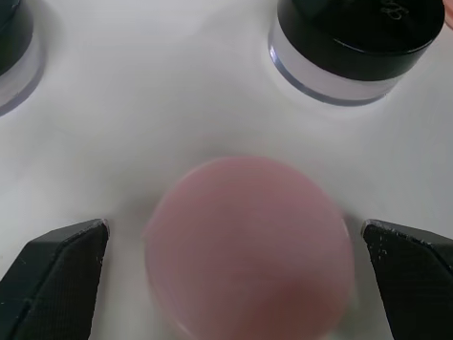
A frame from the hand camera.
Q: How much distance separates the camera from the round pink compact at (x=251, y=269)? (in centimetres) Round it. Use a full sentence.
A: The round pink compact at (x=251, y=269) has a depth from the camera of 8 cm.
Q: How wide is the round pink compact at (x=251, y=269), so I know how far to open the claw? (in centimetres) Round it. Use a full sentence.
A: For the round pink compact at (x=251, y=269), the width is 5 cm.
